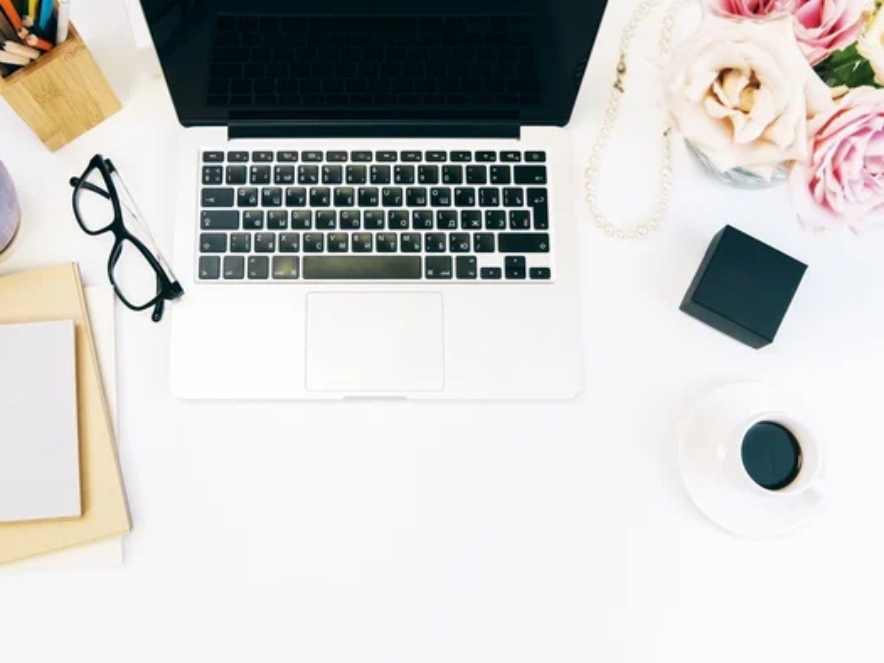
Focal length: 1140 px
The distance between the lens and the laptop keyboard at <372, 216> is 88.6 cm.
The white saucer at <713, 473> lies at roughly 83.9 cm from the camera.
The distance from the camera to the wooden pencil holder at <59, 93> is 88.4 cm.
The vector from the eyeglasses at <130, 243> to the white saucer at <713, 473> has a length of 47.9 cm.
